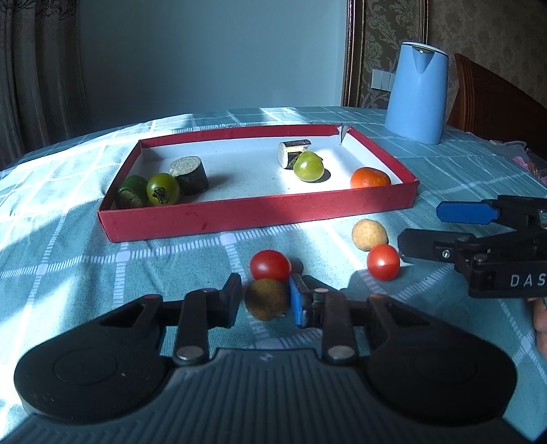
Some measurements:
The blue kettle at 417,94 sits 45.2 cm from the camera.
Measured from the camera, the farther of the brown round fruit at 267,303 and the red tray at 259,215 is the red tray.
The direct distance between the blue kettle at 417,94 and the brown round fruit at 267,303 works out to 55.3 cm.
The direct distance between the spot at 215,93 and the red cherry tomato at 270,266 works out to 106.4 cm.
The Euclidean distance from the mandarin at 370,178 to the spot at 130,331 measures 24.5 cm.
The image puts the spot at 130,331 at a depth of 6.5 cm.
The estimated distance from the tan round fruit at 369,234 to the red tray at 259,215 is 9.0 cm.
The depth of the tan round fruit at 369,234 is 19.3 cm.
